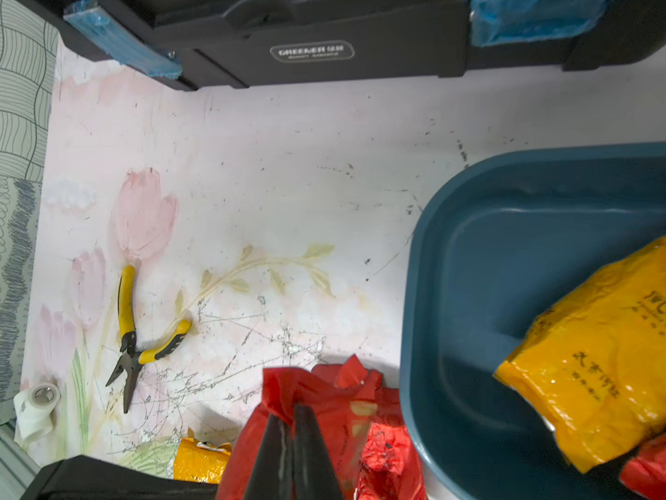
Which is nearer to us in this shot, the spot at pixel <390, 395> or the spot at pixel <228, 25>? The spot at pixel <228, 25>.
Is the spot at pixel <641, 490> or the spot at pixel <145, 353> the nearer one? The spot at pixel <641, 490>.
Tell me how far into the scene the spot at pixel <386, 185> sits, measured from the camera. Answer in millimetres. 252mm.
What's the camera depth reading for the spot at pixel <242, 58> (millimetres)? 232mm.
